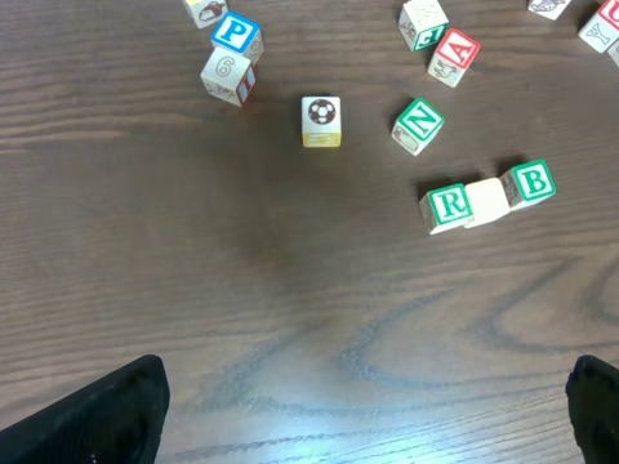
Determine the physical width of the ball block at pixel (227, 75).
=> Something like 39 millimeters.
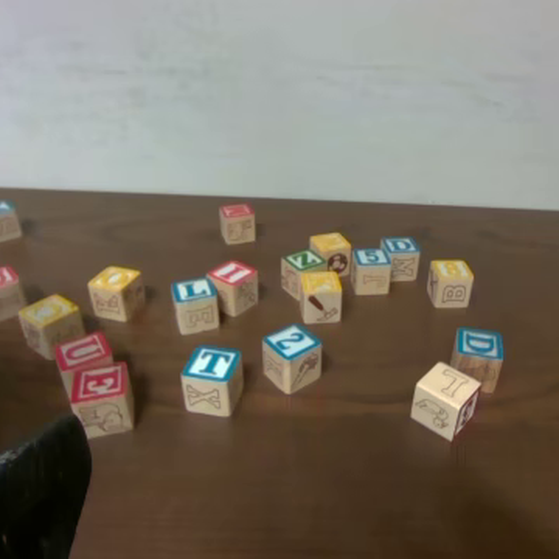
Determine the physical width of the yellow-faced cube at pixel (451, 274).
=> Something like 36 millimeters.
